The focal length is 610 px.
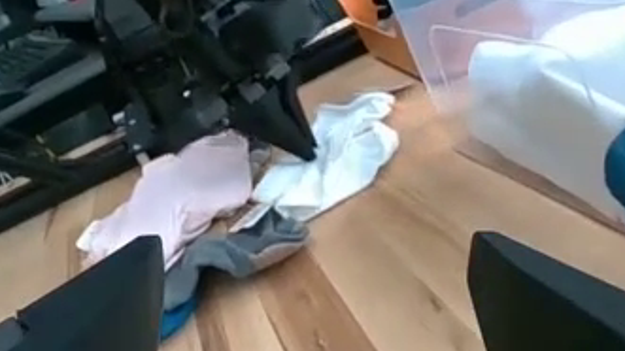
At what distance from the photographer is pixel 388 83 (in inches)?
24.62

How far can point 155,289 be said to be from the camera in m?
0.097

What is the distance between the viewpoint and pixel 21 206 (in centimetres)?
67.1

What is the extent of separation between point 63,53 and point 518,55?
93.1 centimetres

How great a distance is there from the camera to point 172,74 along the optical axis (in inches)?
26.92

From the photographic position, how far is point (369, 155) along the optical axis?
0.497m

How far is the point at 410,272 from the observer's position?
36.5 cm

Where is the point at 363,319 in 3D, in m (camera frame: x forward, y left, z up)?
(0.346, -0.028, -0.080)

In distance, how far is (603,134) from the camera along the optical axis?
30.2 centimetres

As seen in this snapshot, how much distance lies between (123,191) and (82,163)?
8.3 centimetres

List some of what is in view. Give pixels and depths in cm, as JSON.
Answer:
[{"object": "white cloth", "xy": [342, 151], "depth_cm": 50.9}]

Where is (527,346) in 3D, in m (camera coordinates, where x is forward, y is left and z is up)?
(0.090, -0.030, -0.024)

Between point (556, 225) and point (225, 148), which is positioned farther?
point (225, 148)

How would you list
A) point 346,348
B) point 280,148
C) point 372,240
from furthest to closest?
1. point 280,148
2. point 372,240
3. point 346,348

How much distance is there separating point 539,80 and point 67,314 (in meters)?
0.298

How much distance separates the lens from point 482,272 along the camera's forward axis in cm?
10.4

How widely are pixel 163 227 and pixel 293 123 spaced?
5.36 inches

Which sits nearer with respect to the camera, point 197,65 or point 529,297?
point 529,297
